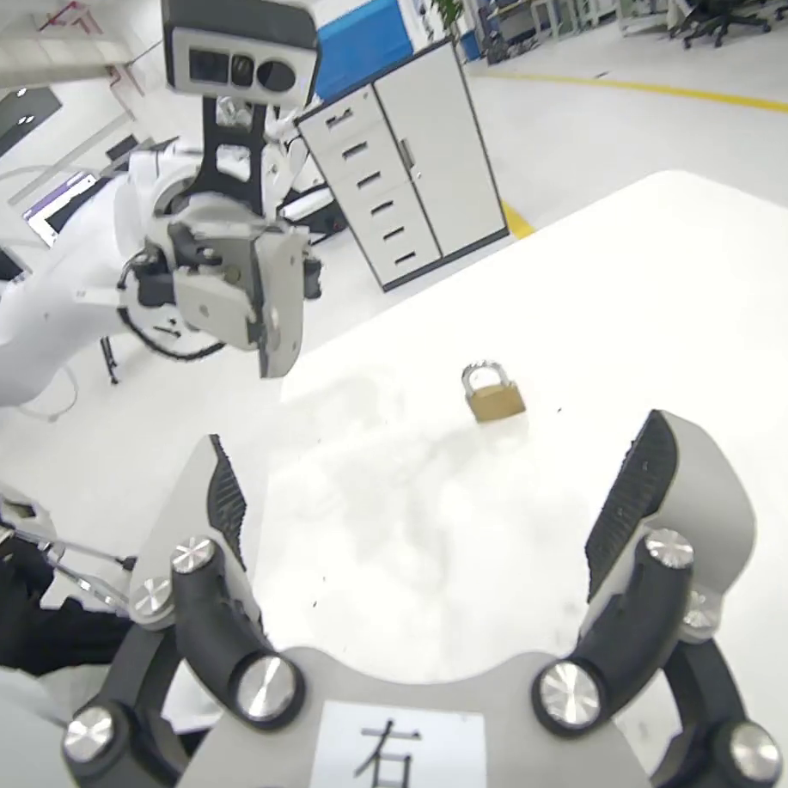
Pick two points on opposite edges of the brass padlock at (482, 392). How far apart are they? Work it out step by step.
True span ≈ 4.3 cm
Opposite edges: (465, 399), (514, 382)
Apparent span = √((514 − 465)² + (399 − 382)²) = 52 px
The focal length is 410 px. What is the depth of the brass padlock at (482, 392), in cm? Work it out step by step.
Distance = focal length × true span ÷ apparent span = 410 × 4.3 ÷ 52 = 33.9 cm
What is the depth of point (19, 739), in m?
0.299
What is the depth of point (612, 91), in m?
2.935
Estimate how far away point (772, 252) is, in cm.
33.3
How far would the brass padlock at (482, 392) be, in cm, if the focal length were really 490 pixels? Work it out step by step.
Distance = focal length × true span ÷ apparent span = 490 × 4.3 ÷ 52 = 40.5 cm
